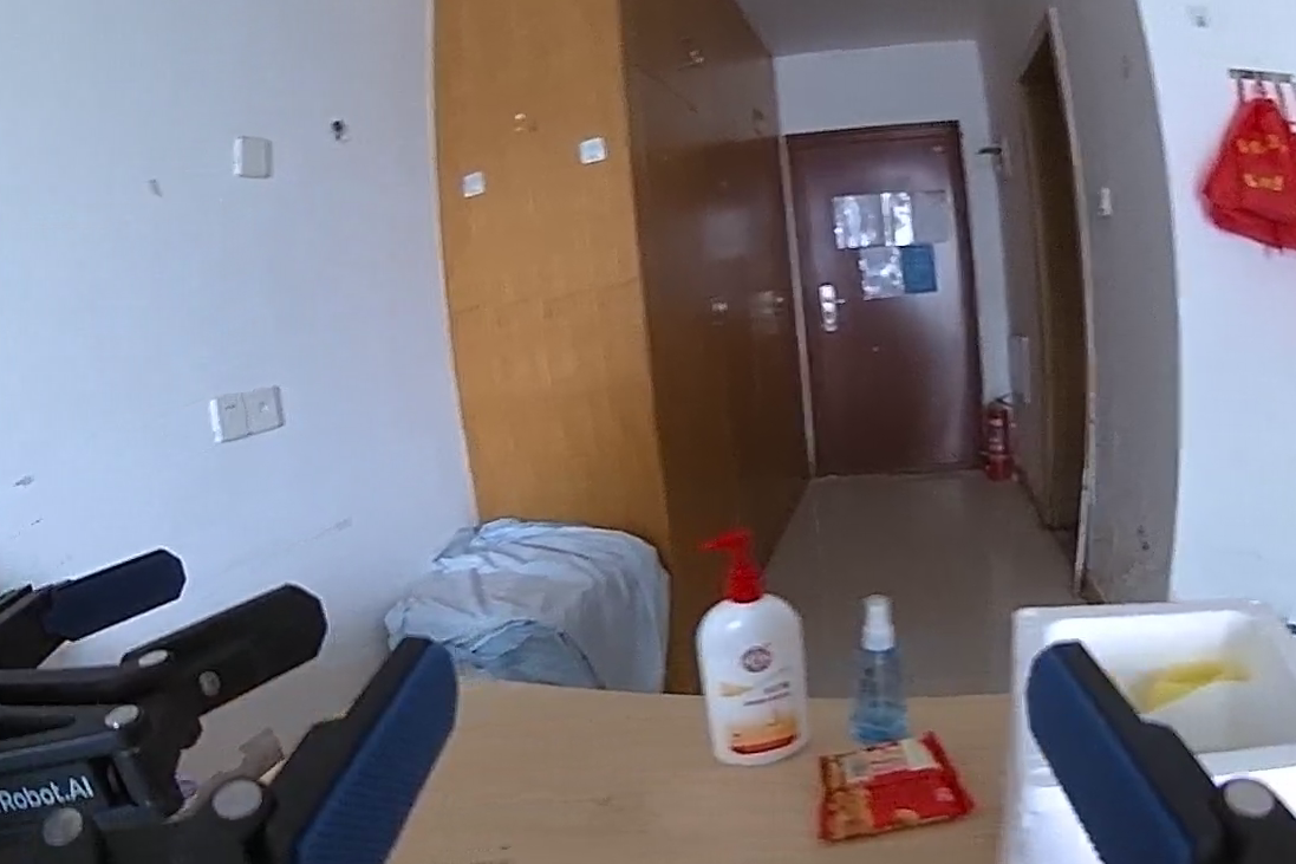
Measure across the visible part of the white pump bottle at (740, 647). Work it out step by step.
True size: about 8.2 cm
Edge pixels: (696, 650), (804, 643)
Size in the image = sqrt((804 - 696)^2 + (650 - 643)^2) = 108 px
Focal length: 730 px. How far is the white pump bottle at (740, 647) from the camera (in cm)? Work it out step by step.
Depth = focal length * true size / size in the image = 730 * 8.2 / 108 = 55.4 cm
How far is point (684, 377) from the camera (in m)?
2.033
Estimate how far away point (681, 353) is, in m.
2.016
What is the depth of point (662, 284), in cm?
189.4
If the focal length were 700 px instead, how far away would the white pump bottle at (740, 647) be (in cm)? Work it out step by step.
Depth = focal length * true size / size in the image = 700 * 8.2 / 108 = 53.1 cm
